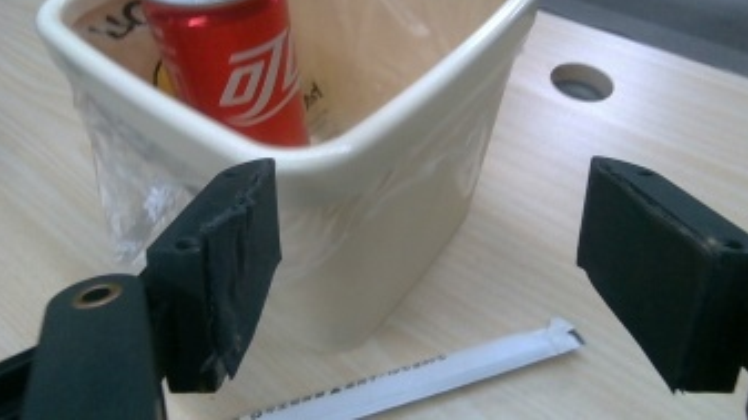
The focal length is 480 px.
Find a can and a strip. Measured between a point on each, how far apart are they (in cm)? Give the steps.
Can: at (231, 54), depth ≈ 18.5 cm
Strip: at (438, 374), depth ≈ 23.3 cm
Gap in the image plane ≈ 16.8 cm
Depth gap = 23.3 - 18.5 = 4.8 cm
Distance = √(gap in the image plane² + depth gap²) = √(16.8² + 4.8²) = 17.5 cm
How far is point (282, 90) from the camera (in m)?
0.205
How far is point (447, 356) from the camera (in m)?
0.239
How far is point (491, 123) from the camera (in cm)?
23.6
